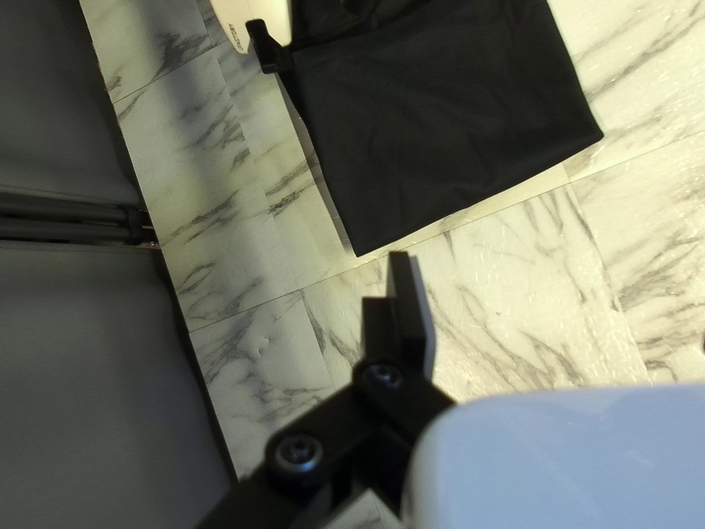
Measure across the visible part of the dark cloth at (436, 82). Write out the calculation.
Physical size: about 26.7 cm
Edge pixels: (311, 135), (558, 32)
Size in the image = sqrt((558 - 311)^2 + (135 - 32)^2) = 268 px
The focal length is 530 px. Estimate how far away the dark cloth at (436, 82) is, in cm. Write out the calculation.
Distance = focal length * physical size / size in the image = 530 * 26.7 / 268 = 52.8 cm
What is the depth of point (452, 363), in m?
0.558
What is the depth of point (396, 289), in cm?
12.2
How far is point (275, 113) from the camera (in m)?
0.612
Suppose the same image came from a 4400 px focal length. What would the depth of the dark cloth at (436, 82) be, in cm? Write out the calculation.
Distance = focal length * physical size / size in the image = 4400 * 26.7 / 268 = 438.4 cm
